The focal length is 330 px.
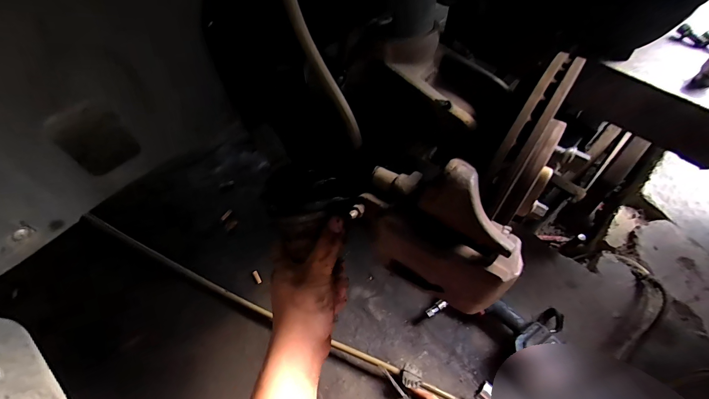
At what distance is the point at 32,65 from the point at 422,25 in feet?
1.029

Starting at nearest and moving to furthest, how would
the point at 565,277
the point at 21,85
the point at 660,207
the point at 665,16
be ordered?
the point at 21,85
the point at 665,16
the point at 565,277
the point at 660,207

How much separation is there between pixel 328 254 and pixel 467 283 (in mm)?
131

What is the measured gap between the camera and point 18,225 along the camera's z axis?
0.288 m

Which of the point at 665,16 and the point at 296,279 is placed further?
the point at 665,16

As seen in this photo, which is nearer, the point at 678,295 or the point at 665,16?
the point at 665,16

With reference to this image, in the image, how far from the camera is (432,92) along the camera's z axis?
28.8 cm

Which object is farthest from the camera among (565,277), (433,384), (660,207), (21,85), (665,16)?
(660,207)

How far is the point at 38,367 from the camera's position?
10.59 inches

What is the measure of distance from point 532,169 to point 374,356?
20.80 inches

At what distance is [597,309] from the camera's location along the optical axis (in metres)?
0.751

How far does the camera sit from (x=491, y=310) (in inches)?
26.83

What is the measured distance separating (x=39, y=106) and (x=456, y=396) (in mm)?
738

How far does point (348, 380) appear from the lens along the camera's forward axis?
636 mm

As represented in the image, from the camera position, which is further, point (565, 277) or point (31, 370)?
point (565, 277)

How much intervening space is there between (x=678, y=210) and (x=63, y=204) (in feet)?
5.104

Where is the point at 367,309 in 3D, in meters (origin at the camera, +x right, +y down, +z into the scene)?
(0.028, 0.245, 0.727)

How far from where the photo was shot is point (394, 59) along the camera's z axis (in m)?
0.295

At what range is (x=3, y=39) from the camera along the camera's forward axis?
230 millimetres

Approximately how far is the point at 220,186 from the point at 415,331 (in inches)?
24.49

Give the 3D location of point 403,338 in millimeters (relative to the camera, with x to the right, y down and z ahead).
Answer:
(106, 297, 698)

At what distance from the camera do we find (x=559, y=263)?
81.1cm

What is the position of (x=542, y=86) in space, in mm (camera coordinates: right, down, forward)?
(141, -84, 243)
